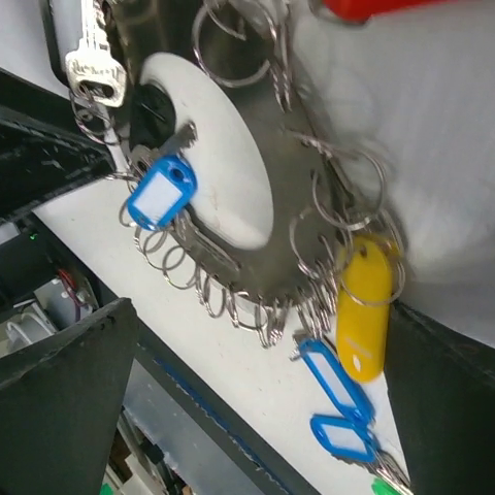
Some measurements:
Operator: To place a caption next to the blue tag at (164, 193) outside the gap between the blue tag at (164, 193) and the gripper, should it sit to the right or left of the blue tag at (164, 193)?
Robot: Left.
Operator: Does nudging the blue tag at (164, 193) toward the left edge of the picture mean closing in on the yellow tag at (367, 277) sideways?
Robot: No.
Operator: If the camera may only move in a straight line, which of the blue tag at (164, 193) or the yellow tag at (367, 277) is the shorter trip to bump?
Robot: The yellow tag.
